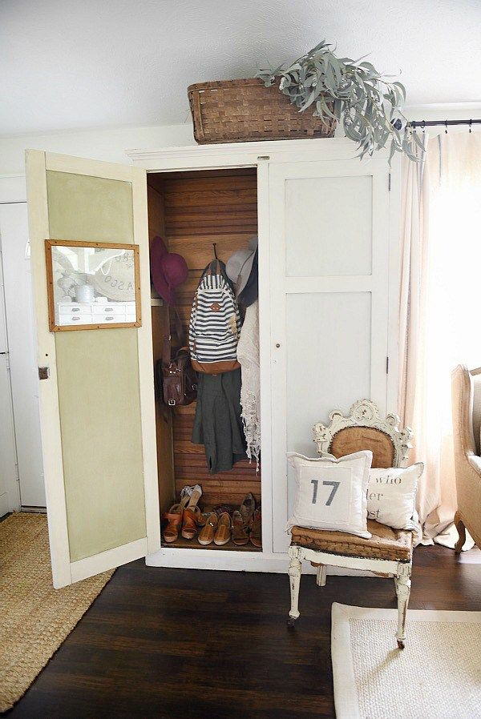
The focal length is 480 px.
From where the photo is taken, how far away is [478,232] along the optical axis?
9.04ft

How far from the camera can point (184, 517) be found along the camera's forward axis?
284 centimetres

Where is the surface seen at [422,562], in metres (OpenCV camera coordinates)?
(0.98, 1.10, 2.62)

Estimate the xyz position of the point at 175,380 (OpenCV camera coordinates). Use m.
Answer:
(-0.37, 0.12, 2.76)

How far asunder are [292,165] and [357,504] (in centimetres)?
161

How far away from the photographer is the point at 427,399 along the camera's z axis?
2840 mm

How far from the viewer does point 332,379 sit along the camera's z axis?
244cm

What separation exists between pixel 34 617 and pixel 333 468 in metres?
1.54

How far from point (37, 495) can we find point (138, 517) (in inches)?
44.0

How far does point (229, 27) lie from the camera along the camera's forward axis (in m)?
1.89

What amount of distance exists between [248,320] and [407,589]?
4.78 feet

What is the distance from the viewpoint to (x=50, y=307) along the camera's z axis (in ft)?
7.36

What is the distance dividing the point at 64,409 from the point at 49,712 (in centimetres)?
119

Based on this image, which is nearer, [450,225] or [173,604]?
[173,604]

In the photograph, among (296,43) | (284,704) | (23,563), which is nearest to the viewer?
(284,704)

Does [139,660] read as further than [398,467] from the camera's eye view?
No

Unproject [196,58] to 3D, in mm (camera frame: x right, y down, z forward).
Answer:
(-193, -1334, 2133)

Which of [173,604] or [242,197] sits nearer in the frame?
[173,604]

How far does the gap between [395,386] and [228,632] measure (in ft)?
4.53

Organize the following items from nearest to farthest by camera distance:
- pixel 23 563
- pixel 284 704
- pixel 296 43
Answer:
pixel 284 704
pixel 296 43
pixel 23 563

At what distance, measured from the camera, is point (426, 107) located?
8.84 ft

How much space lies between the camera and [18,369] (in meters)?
3.19

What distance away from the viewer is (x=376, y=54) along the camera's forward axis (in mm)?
2129
